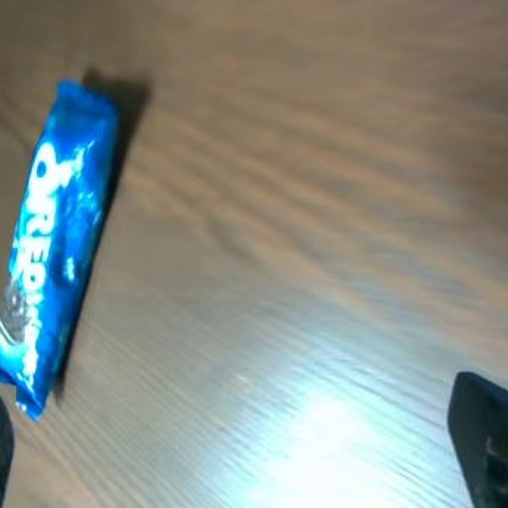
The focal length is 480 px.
What lateral offset separates the Oreo packet at 62,216 from the gripper's fingertips?
Options: right: 8.7 centimeters | left: 8.7 centimeters
Answer: left: 8.7 centimeters
If the end effector travels 10 centimeters straight along where it's pointed, does it stop short of the Oreo packet at 62,216?
Options: Yes | No
Answer: Yes
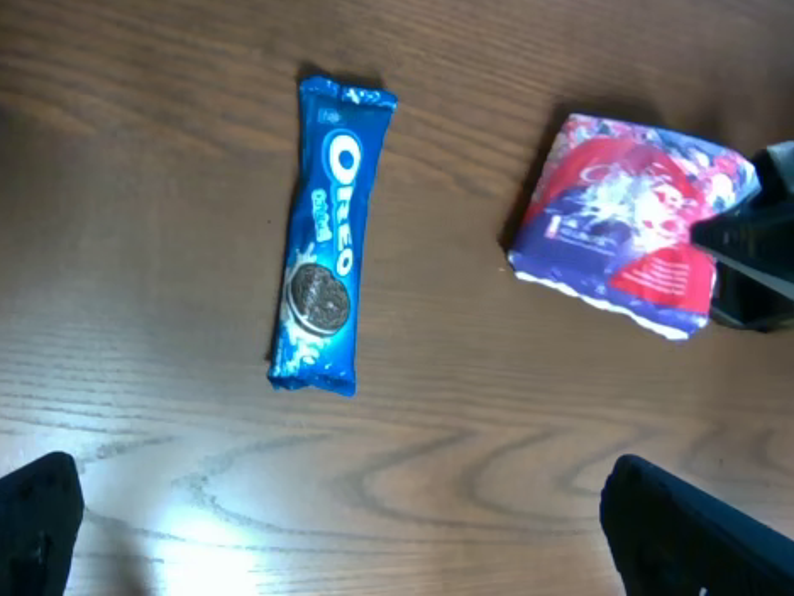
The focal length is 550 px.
What lateral offset separates the Oreo packet at 346,112 from the gripper's fingertips? Give it in centimetres.
Answer: Right: 0.5 centimeters.
If the end effector travels 40 centimeters straight along where it's pointed, does it stop short of the Oreo packet at 346,112?
Options: No | Yes
Answer: No
